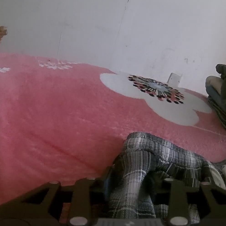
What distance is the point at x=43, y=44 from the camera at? Approx. 1.095m
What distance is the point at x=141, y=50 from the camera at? Approx. 1.065m
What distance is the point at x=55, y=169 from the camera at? Approx. 0.145m
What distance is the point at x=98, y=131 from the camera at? Approx. 0.201m
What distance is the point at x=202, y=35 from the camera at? Approx. 0.940m
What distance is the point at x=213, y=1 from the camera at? Approx. 0.800m
